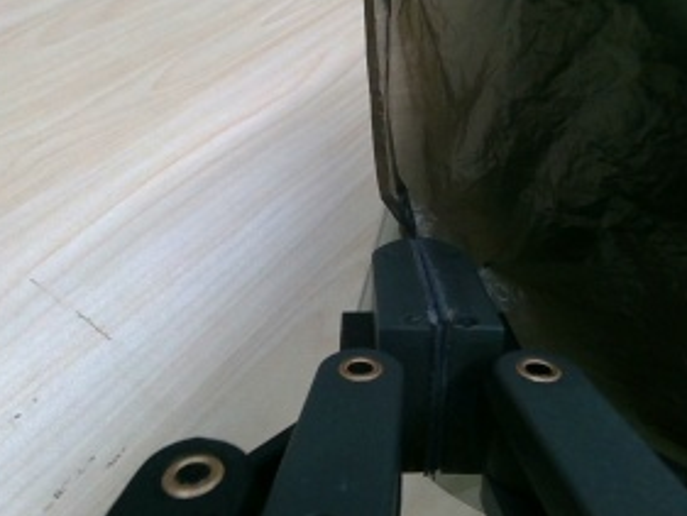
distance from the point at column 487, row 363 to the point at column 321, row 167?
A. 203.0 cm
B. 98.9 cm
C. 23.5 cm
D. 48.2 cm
C
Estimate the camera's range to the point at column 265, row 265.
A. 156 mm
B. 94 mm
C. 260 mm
C
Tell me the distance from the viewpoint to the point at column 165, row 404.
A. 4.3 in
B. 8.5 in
B
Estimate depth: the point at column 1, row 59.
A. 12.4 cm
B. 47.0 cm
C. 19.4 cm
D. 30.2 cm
D
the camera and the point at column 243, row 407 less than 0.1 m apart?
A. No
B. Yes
A
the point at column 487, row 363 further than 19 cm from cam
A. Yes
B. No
B
